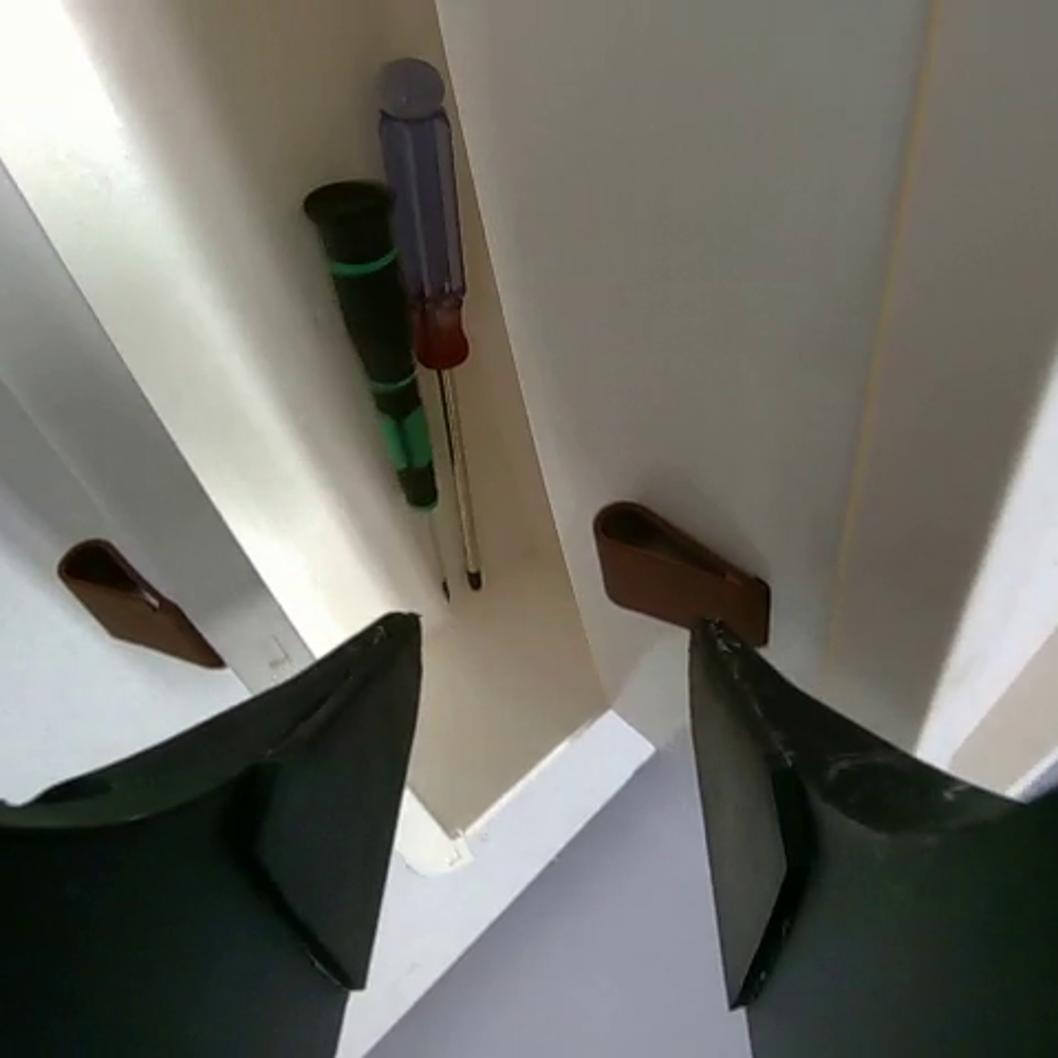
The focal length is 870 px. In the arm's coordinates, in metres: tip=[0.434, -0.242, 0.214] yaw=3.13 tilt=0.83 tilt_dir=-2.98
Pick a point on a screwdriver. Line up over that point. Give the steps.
Screwdriver: pixel (347, 210)
Spot straight below the gripper: (209, 380)
Gap right in the picture ≈ 0.035 m
Gap up in the picture ≈ 0.036 m
Picture right, in the arm's axes = (cos(yaw), sin(yaw)) = (cos(3.13), sin(3.13)) = (-1.000, 0.012)
Picture up, in the arm's axes = (-sin(yaw), cos(yaw)) = (-0.012, -1.000)
Move = gap right * picture right + gap up * picture up = 0.035 * (-1.000, 0.012) + 0.036 * (-0.012, -1.000) = (-0.035, -0.036) m
Goal = tip + move = (0.434, -0.242) + (-0.035, -0.036) = (0.399, -0.278) m
Length of the move = sqrt((-0.035)^2 + (-0.036)^2) = 0.050 m
Lined up to begin with (within 0.02 m)? 0.050 >= 0.02, so no
